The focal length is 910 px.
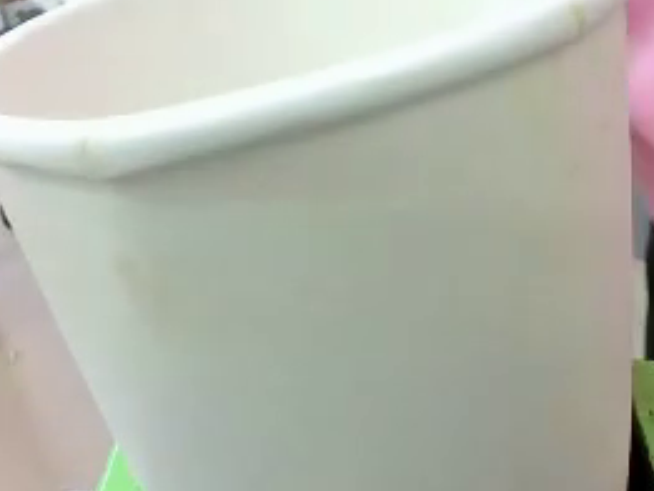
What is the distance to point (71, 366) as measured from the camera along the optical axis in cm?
43.9

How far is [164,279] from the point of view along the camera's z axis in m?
0.074

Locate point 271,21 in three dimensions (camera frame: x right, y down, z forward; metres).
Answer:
(-0.008, -0.032, 0.128)

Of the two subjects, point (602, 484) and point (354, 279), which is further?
point (602, 484)

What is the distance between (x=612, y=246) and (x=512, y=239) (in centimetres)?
1.6

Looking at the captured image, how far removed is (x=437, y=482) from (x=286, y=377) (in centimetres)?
2.0

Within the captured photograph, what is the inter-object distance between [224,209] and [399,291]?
0.052ft

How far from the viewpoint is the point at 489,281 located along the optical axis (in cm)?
7.6

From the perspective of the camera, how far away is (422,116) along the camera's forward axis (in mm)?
66

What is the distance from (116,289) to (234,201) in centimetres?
1.6

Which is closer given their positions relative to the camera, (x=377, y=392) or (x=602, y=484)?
(x=377, y=392)

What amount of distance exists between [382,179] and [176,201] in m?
0.016

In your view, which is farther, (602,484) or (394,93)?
(602,484)

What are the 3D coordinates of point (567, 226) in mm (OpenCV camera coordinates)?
(21, -1, 78)

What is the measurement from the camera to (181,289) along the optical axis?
0.242 feet

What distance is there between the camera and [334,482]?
0.278 ft

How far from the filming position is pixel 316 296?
2.85 inches

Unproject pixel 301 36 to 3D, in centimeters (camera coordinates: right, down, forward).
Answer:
(-0.4, -3.0, 12.9)

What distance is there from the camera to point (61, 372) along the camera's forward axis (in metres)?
0.436

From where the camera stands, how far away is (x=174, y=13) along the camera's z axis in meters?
0.124

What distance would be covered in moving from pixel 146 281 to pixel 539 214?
1.31 inches
